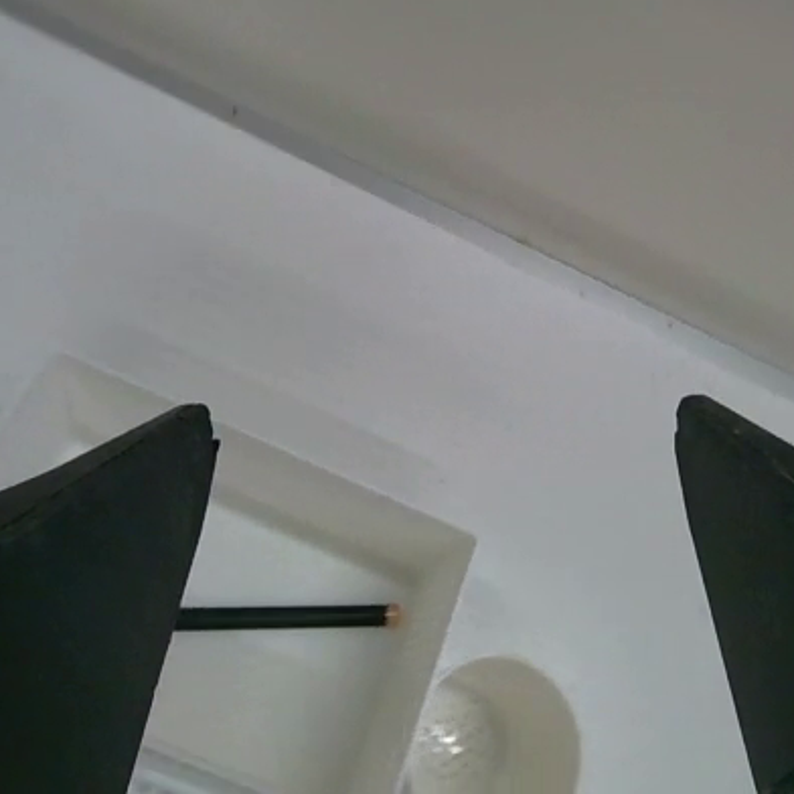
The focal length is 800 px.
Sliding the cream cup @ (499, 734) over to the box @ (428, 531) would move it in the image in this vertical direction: up.
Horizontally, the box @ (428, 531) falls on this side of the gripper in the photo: left
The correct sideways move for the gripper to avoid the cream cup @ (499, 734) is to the left.
